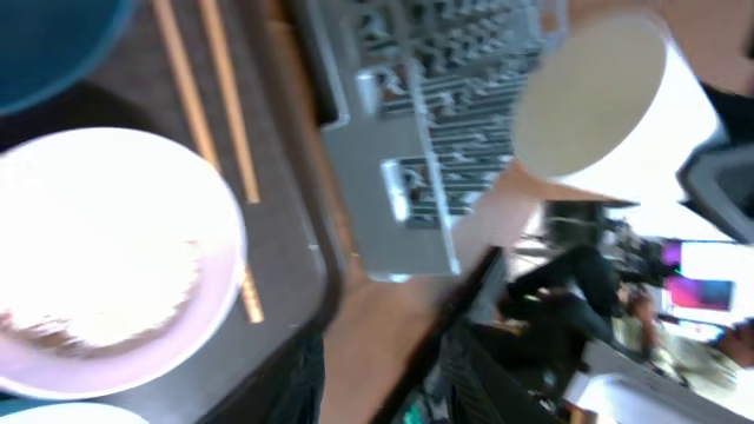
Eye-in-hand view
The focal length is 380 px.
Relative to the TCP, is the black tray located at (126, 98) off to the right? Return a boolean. False
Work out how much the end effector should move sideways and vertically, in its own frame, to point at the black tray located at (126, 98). It's 14.1 centimeters left and 3.6 centimeters up in the gripper's frame.
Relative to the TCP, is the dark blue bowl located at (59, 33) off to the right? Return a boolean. False
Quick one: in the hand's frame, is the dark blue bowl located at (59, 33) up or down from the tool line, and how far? It's 6.9 centimeters up in the gripper's frame.
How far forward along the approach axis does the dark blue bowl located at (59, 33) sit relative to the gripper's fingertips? About 11.3 centimeters along the axis.
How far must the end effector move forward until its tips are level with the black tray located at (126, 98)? Something like 14.8 centimeters.
